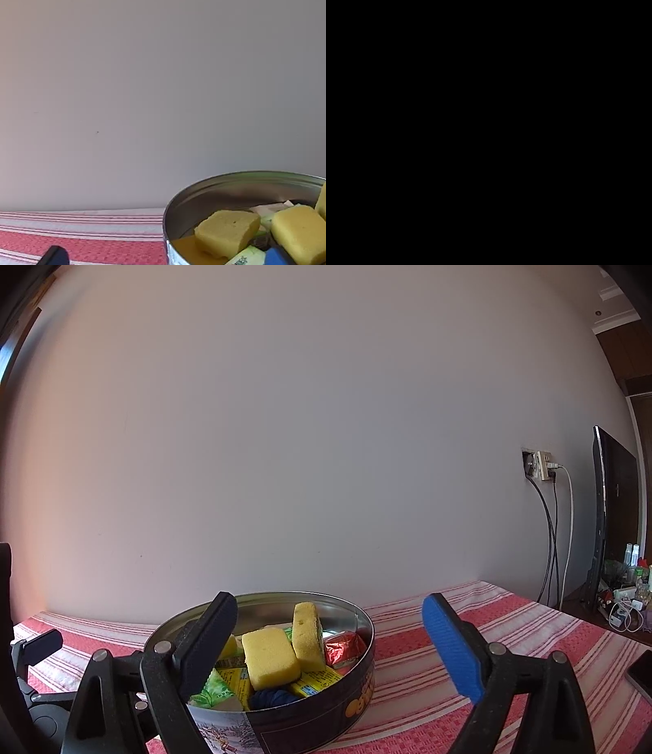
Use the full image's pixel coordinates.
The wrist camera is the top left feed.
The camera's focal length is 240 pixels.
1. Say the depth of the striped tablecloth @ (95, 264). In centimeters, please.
30.2 centimeters
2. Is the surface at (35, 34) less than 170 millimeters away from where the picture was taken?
nope
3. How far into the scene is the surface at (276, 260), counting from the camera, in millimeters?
91 millimeters
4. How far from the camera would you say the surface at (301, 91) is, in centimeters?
37.9 centimeters
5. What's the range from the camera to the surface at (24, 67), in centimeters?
39.4 centimeters
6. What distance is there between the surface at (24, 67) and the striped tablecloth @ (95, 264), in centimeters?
37.9 centimeters
